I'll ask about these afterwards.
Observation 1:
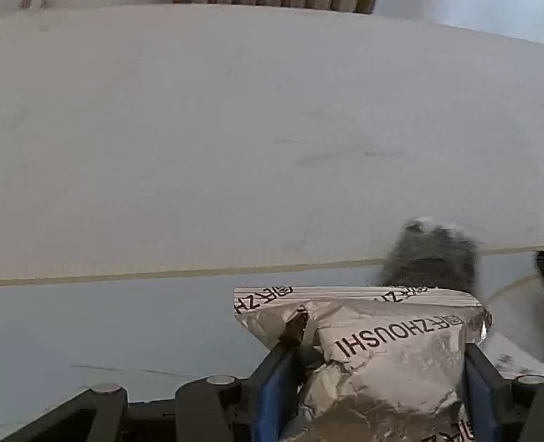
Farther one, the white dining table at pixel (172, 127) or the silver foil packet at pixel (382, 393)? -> The white dining table.
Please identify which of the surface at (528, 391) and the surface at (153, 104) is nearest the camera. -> The surface at (528, 391).
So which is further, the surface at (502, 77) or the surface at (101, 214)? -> The surface at (502, 77).
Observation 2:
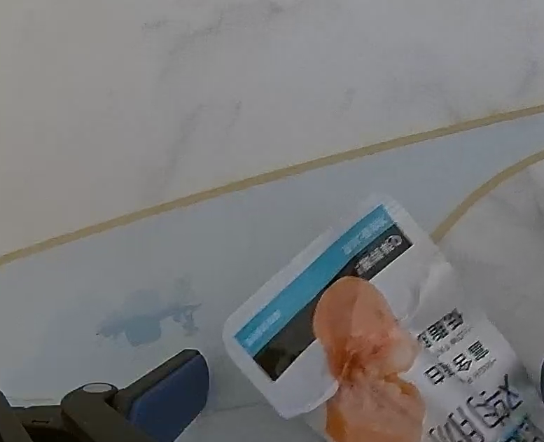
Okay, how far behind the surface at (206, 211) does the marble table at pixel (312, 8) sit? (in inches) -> About 1.7 in.
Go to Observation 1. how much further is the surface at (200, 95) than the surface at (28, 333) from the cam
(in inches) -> About 5.5 in.
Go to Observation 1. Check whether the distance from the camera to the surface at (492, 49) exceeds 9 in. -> Yes.
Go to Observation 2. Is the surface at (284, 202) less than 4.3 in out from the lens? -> No.
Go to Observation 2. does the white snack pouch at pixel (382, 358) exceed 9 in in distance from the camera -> No.
